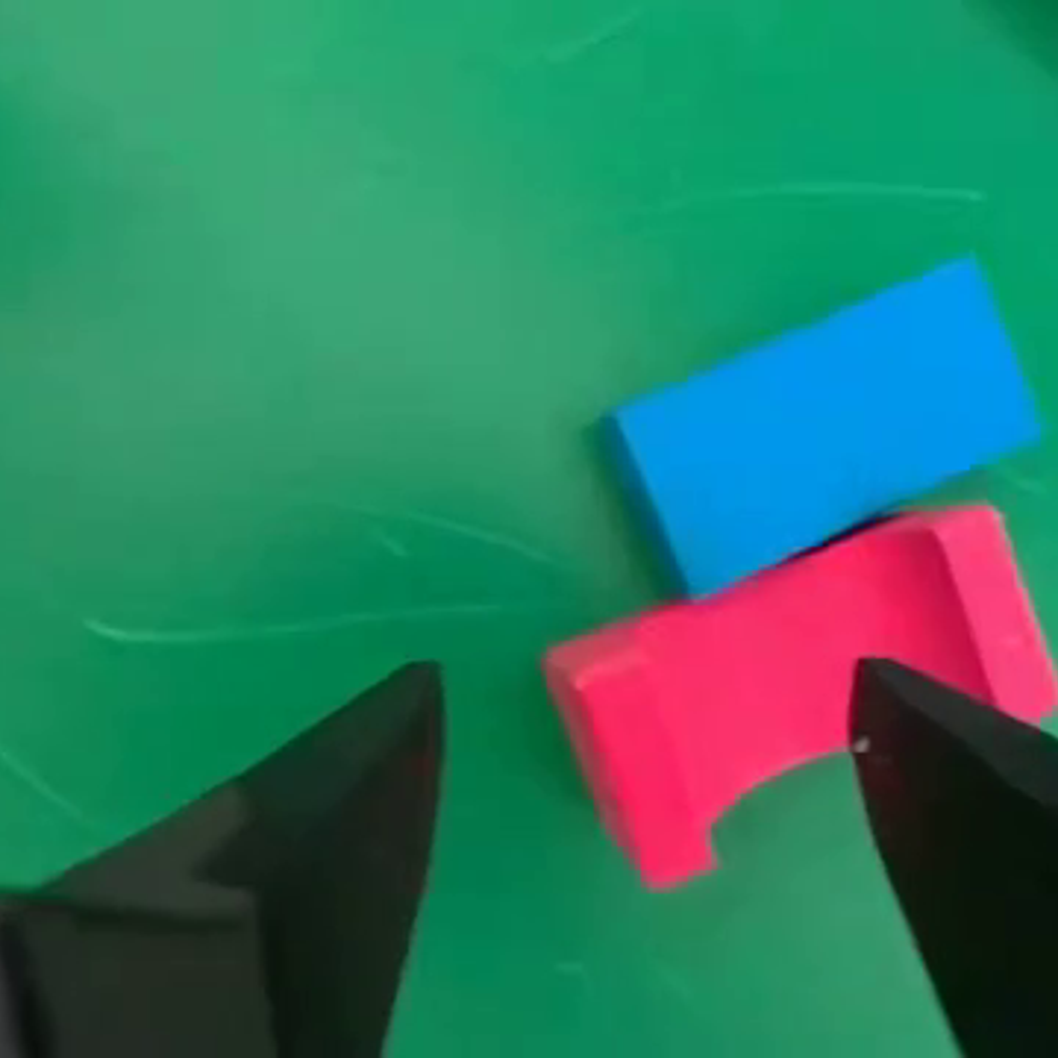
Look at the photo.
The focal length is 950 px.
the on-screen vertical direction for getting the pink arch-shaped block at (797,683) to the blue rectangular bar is up
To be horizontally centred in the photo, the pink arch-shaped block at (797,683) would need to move left.
